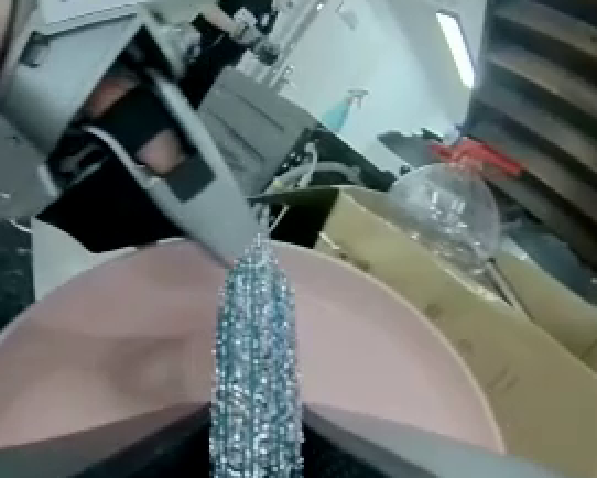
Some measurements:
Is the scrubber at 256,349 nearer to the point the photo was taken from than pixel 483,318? yes
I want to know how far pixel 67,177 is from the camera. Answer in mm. 130 mm
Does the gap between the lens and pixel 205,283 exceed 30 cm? no
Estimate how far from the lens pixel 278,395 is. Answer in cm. 7.6 cm
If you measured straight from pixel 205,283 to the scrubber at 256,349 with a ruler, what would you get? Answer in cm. 9.9 cm
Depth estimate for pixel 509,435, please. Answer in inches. 13.0 in
